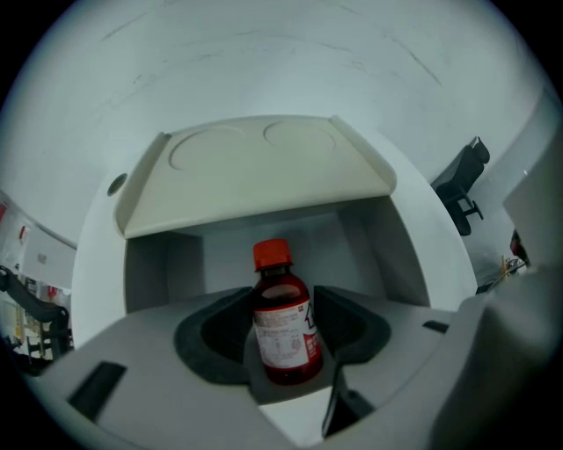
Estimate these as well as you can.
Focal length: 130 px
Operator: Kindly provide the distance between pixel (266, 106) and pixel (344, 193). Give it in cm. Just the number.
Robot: 28.3
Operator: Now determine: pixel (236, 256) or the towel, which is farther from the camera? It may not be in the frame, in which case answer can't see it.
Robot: can't see it
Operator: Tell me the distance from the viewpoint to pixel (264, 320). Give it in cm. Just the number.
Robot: 7.9
